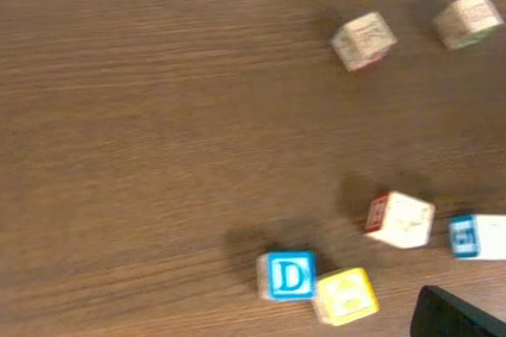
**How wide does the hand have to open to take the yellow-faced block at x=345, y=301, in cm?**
Something like 4.0 centimetres.

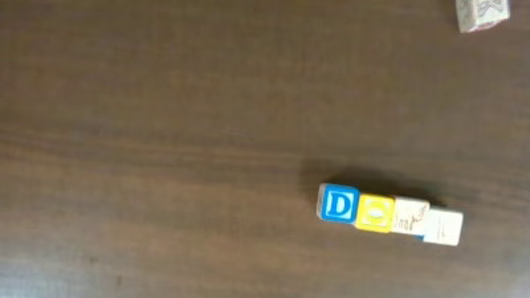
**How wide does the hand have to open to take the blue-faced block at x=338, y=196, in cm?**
Something like 3.4 centimetres.

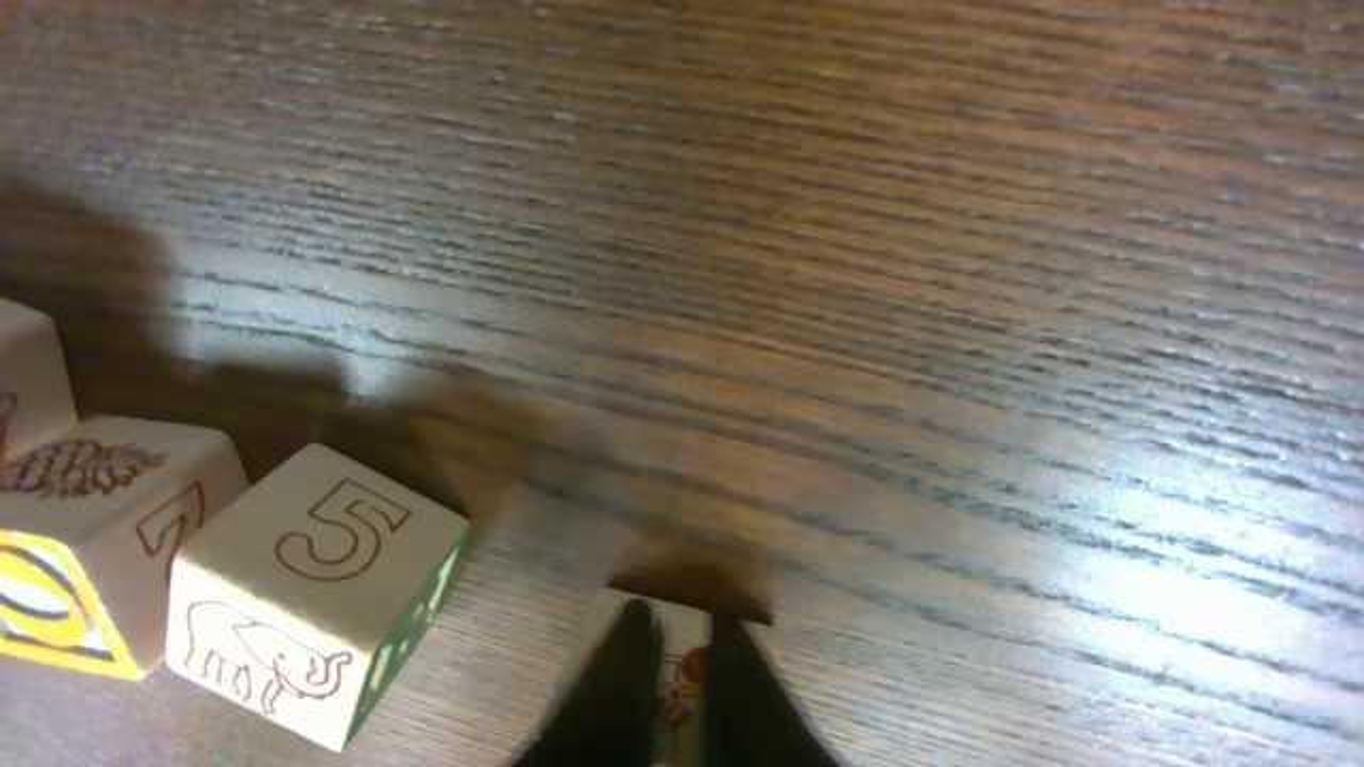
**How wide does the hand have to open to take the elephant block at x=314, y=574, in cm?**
Something like 3.5 centimetres.

